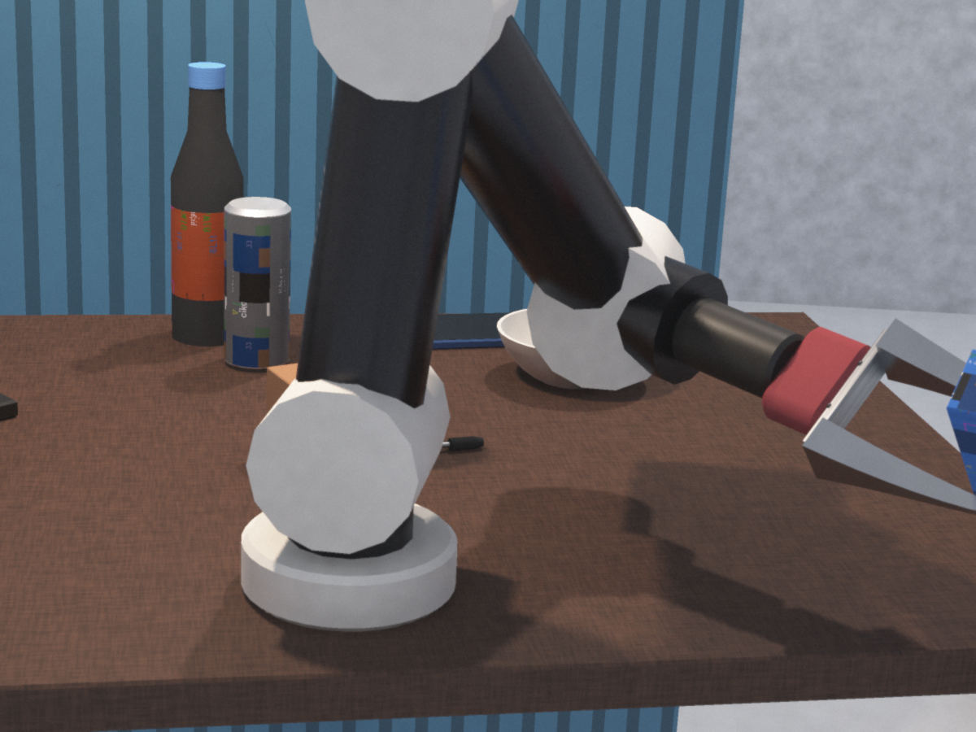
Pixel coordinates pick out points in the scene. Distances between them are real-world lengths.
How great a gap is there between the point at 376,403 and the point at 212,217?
1.714 ft

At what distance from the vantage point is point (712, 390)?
57.71 inches

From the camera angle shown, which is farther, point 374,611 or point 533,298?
point 533,298

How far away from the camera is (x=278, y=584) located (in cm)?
103.4

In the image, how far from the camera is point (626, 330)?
1.150 metres

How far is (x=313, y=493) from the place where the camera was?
1.018m

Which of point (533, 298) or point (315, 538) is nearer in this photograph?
point (315, 538)

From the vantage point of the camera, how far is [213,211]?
147.5cm

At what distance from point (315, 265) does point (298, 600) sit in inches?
7.56

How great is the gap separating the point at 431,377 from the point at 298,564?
0.461ft

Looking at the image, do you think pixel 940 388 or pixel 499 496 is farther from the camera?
pixel 499 496

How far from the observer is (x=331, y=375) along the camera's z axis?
1.013 metres

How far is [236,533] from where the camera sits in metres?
1.157

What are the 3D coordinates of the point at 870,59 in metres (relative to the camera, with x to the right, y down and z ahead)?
(1.023, -0.819, 4.815)

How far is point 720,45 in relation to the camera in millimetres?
1907

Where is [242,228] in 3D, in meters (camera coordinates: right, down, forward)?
(-0.193, -0.108, 1.415)

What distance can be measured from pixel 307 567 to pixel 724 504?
33.8 cm
